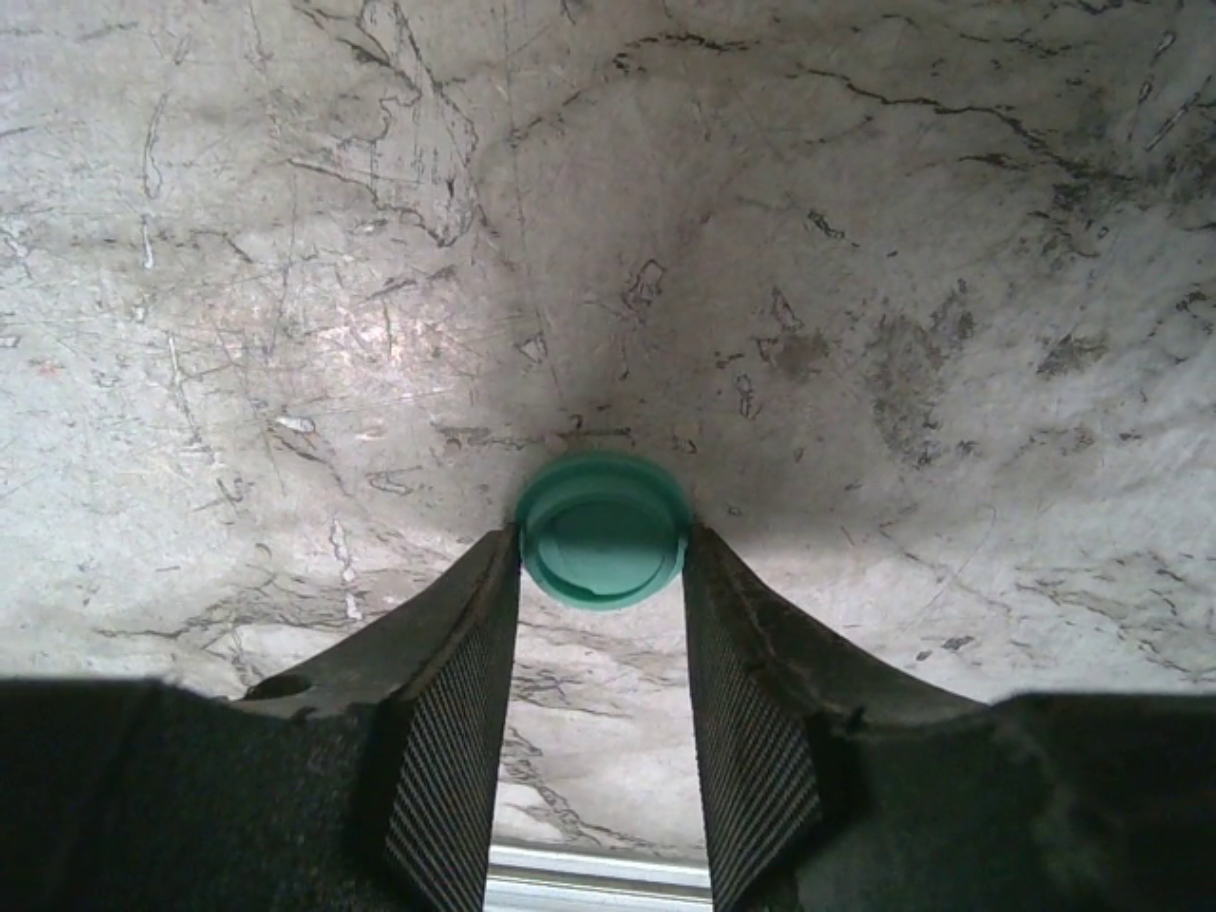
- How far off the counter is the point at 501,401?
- Its height is 0.0 inches.
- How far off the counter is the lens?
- It's 4.7 inches up.
